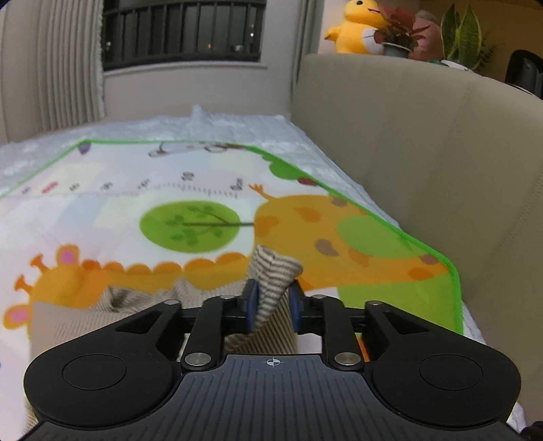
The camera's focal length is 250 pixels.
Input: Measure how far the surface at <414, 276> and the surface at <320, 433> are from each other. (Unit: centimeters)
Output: About 35.7 centimeters
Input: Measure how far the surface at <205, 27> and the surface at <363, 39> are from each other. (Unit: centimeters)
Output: About 142.5 centimeters
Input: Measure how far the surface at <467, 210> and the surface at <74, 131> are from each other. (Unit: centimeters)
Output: About 138.3 centimeters
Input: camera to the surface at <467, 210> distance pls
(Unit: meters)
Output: About 0.306 meters
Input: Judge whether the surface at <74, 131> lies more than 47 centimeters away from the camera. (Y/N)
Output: Y
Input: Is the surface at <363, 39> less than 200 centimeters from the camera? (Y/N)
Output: Y
